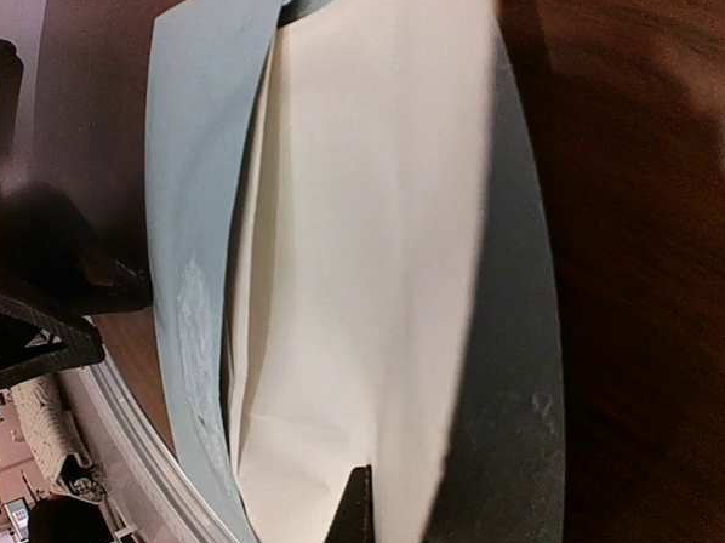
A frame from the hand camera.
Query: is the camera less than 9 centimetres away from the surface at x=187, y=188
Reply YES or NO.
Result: NO
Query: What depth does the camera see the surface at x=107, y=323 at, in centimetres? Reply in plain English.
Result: The estimated depth of the surface at x=107, y=323 from the camera is 23.1 centimetres.
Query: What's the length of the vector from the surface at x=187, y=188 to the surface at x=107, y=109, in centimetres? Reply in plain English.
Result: Measured in 3D, the distance from the surface at x=187, y=188 to the surface at x=107, y=109 is 10.5 centimetres.
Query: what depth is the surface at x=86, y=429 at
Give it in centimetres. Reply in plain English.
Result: The surface at x=86, y=429 lies at roughly 45.6 centimetres from the camera.
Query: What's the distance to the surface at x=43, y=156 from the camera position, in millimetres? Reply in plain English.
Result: Seen from the camera, the surface at x=43, y=156 lies at a depth of 325 millimetres.
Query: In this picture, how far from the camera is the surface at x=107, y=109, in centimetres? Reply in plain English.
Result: Looking through the camera, the surface at x=107, y=109 is about 17.0 centimetres away.
